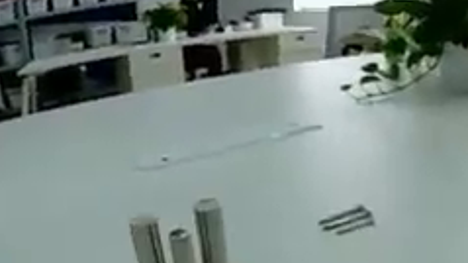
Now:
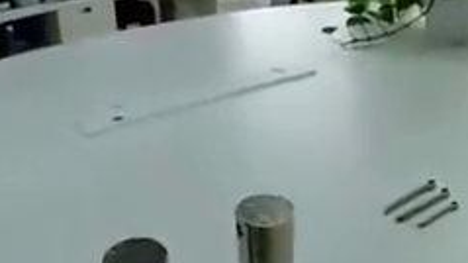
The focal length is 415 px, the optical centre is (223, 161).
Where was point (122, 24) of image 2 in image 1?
[190, 69]
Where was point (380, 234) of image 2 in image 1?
[310, 237]
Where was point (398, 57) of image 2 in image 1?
[405, 109]
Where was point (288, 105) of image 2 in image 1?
[289, 152]
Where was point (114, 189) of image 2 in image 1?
[153, 205]
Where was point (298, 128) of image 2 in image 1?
[287, 169]
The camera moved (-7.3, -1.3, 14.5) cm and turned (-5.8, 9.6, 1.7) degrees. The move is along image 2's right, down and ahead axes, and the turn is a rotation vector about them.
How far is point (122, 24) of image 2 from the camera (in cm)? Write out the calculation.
In image 1: (190, 69)
Lens distortion: too large to triangulate
Depth ≈ 366.1 cm
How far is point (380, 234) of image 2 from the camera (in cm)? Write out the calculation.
In image 1: (310, 237)
Lens distortion: too large to triangulate
Depth ≈ 22.1 cm
